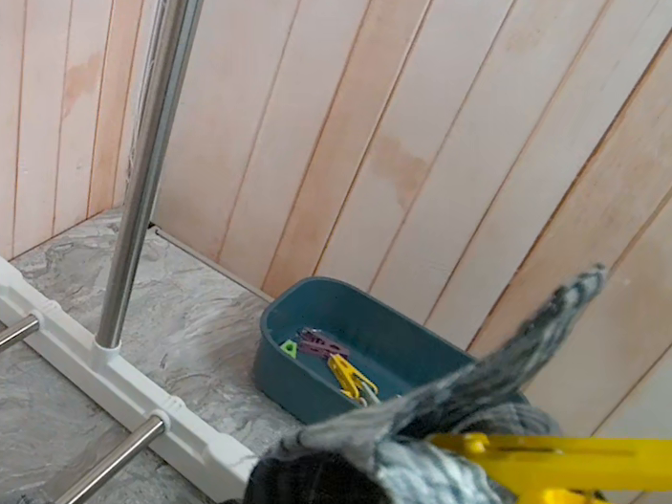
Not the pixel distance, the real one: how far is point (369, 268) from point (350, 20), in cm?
24.7
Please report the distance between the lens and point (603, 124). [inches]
26.4
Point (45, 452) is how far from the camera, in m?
0.482
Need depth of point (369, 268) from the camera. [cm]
78.0
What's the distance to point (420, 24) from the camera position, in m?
0.680
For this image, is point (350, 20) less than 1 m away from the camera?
Yep.
